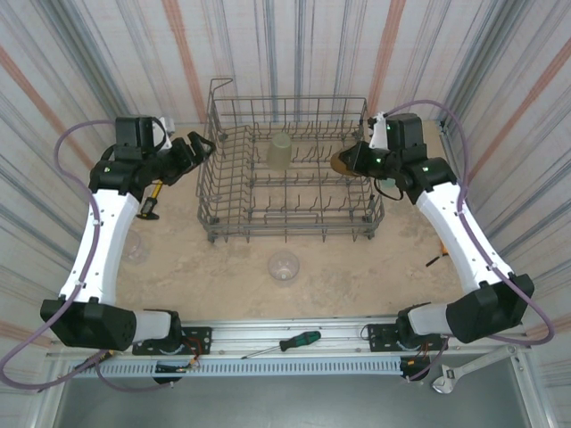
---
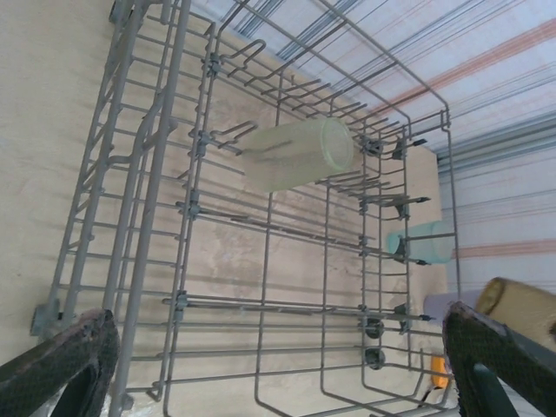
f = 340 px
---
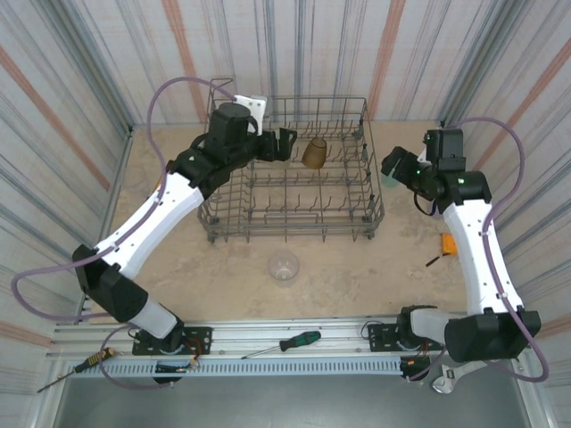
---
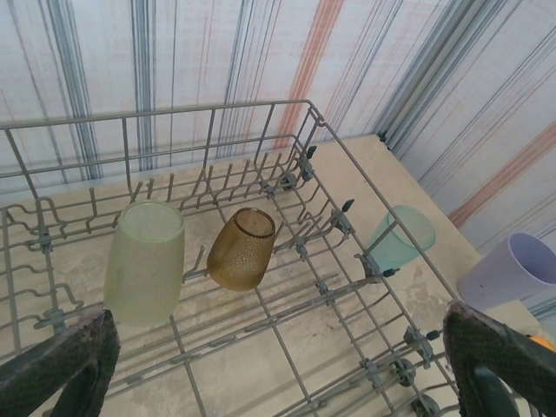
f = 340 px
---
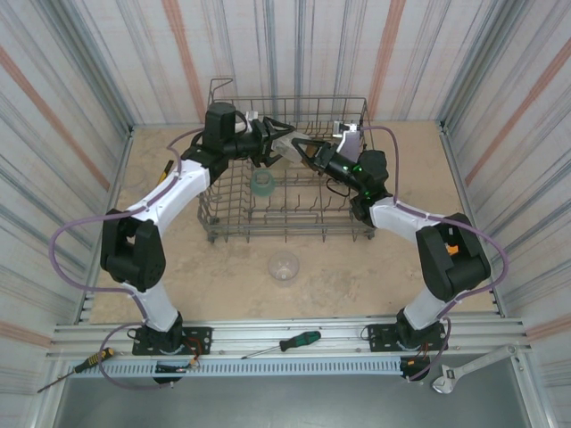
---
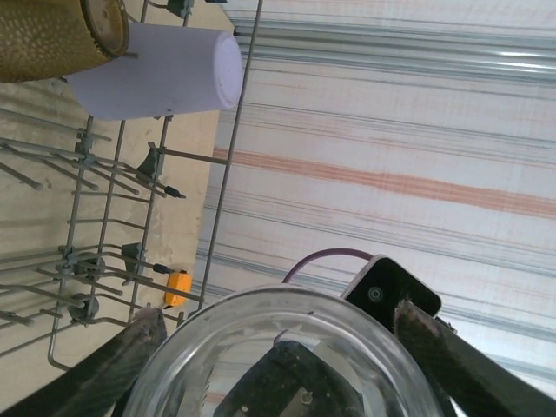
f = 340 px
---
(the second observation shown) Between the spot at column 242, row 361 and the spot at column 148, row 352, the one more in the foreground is the spot at column 148, row 352.
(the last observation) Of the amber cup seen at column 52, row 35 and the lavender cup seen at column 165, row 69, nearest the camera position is the amber cup.
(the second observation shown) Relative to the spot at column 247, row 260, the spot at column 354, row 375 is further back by eight centimetres.
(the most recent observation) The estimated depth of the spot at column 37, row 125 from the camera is thirty-one centimetres.
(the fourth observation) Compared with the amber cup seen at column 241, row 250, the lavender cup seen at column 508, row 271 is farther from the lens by ten centimetres.
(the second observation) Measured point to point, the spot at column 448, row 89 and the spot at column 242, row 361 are sixty-two centimetres apart.
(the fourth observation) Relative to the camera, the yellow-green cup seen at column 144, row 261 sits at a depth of twenty-nine centimetres.
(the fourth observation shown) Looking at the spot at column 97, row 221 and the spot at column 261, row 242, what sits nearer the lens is the spot at column 261, row 242.
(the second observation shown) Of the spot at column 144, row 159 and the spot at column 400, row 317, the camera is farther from the spot at column 400, row 317.
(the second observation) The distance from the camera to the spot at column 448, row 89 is sixty-six centimetres.
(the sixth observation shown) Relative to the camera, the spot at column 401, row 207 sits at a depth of sixty-six centimetres.
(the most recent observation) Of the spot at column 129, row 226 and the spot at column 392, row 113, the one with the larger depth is the spot at column 392, row 113.
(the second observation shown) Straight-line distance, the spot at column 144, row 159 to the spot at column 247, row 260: eighteen centimetres.
